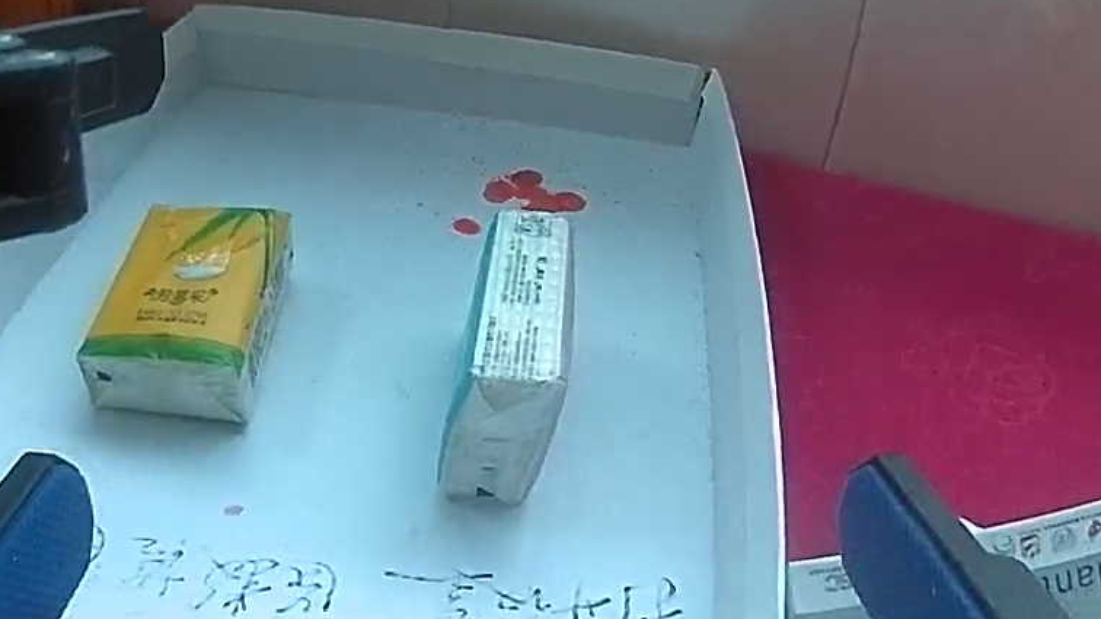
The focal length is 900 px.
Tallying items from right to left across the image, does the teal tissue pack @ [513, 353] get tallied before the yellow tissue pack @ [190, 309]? Yes.
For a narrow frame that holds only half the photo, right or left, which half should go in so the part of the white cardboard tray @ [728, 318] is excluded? Left.
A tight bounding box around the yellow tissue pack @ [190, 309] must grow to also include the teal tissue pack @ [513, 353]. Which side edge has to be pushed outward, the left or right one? Right.
